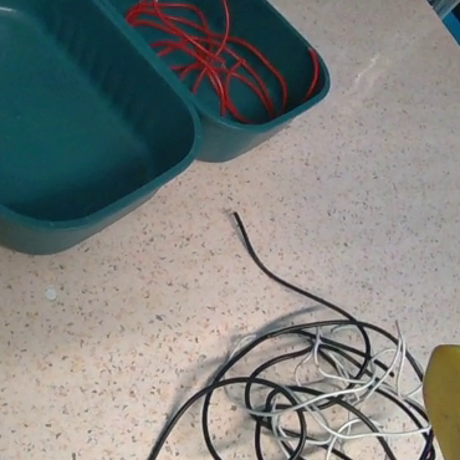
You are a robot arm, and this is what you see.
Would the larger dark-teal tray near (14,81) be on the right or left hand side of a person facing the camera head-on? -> Right.
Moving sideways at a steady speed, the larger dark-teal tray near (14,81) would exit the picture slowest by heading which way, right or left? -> Right.
